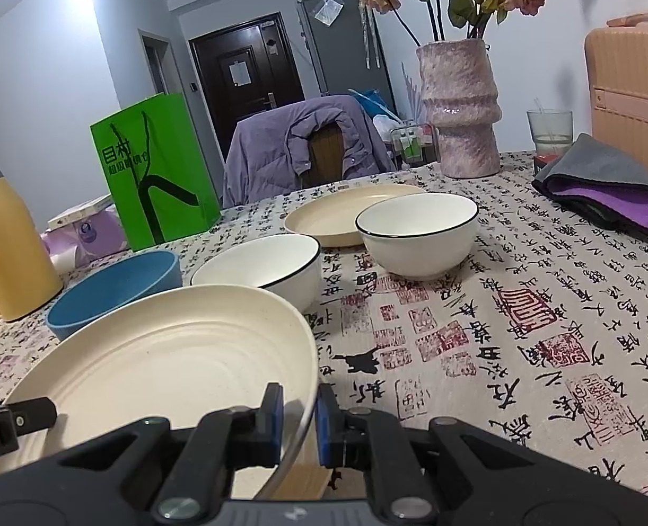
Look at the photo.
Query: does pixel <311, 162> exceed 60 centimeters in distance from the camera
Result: Yes.
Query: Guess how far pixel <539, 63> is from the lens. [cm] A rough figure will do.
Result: 84 centimeters.
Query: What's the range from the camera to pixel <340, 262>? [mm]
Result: 451 millimeters.
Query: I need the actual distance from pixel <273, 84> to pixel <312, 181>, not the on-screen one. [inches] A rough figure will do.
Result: 155 inches.
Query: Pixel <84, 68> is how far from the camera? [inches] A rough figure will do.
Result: 95 inches.
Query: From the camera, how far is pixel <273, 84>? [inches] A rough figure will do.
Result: 185 inches.
